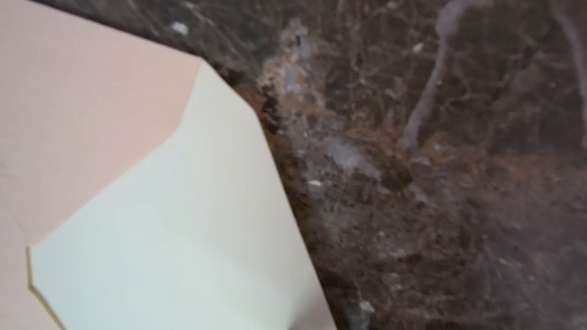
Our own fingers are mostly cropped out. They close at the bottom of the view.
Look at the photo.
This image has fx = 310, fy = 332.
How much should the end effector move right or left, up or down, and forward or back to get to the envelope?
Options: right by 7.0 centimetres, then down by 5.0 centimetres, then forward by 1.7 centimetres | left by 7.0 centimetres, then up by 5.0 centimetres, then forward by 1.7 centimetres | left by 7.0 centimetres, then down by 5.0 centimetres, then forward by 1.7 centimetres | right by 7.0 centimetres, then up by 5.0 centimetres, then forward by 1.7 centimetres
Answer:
left by 7.0 centimetres, then up by 5.0 centimetres, then forward by 1.7 centimetres
